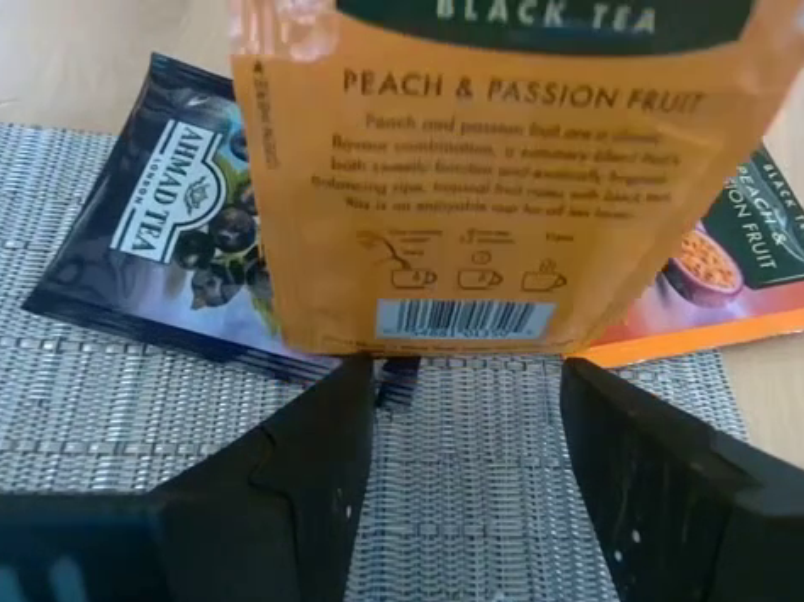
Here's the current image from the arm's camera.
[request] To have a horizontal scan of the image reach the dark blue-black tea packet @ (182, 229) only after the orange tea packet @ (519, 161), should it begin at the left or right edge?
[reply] Right
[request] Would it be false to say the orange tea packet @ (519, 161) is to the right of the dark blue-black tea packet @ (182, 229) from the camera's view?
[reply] No
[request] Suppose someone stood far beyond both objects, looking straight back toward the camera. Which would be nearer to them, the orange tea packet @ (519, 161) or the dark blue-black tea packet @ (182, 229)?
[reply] The dark blue-black tea packet
